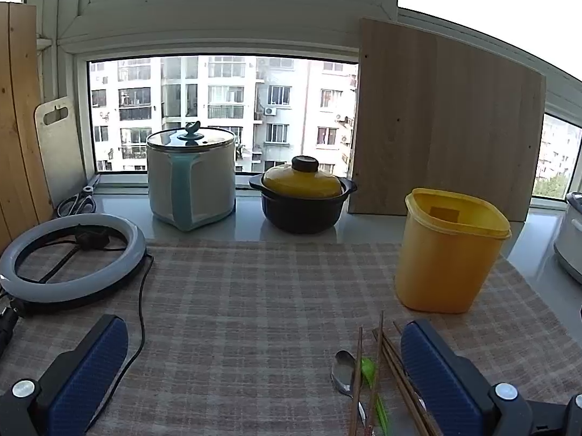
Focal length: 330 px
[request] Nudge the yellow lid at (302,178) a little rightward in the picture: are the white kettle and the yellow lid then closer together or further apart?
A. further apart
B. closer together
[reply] A
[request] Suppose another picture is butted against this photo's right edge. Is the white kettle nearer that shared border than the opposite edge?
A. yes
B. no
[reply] B
